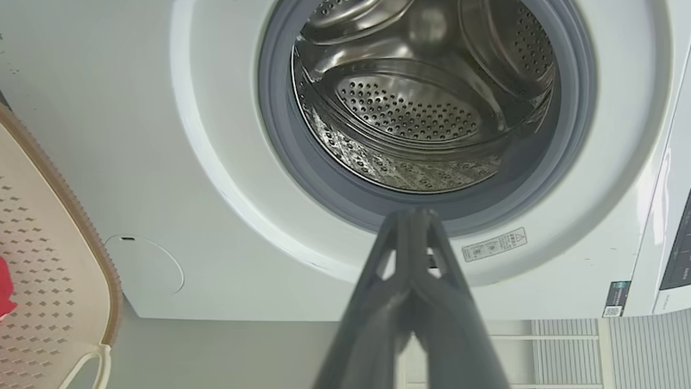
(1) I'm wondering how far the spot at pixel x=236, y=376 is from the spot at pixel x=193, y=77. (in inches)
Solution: 28.9 in
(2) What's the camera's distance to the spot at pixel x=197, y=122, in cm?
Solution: 50.4 cm
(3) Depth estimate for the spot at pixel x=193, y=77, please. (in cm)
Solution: 48.0 cm
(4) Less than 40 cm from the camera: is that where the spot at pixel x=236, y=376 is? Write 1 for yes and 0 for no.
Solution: 0
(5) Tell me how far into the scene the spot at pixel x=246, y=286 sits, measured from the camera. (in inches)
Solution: 24.2 in
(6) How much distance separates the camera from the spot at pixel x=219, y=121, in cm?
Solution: 50.2 cm
